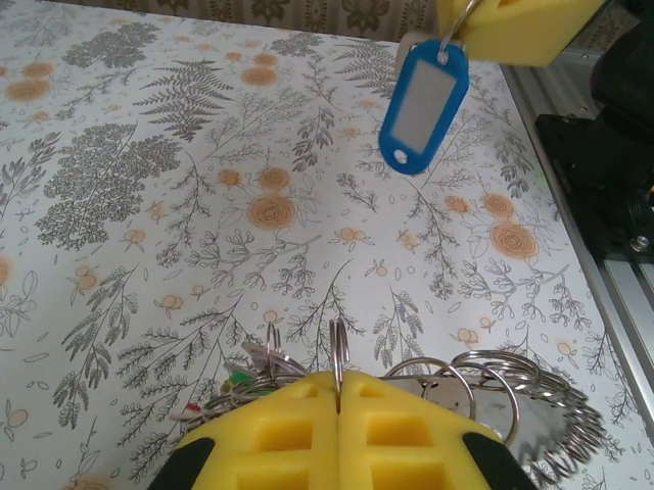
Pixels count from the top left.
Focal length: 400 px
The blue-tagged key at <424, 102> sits 125 millimeters from the camera.
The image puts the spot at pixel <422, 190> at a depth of 362 millimeters.
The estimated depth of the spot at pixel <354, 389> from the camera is 81 millimeters.
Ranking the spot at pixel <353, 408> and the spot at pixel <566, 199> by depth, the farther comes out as the spot at pixel <566, 199>.
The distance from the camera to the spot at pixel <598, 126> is 346 millimeters.
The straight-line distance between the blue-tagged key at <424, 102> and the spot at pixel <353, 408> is 95 millimeters.
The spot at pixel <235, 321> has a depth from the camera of 265 millimeters.
